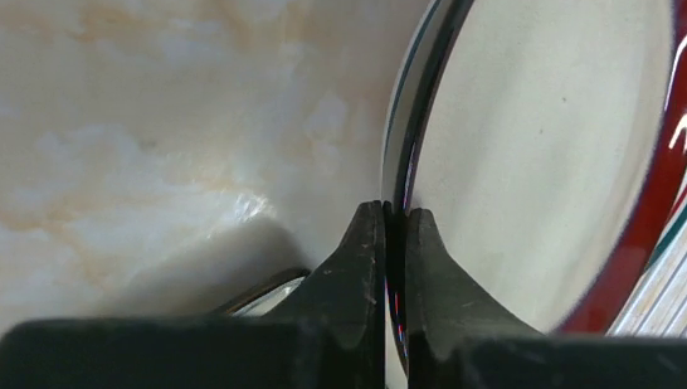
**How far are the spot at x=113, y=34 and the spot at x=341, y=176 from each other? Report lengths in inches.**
about 3.4 in

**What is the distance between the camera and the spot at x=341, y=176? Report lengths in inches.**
about 7.9 in

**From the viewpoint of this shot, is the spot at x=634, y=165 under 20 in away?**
yes

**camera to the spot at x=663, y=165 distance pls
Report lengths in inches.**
about 9.8 in

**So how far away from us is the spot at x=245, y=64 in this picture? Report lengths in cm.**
about 16.9 cm

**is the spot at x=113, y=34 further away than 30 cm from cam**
no

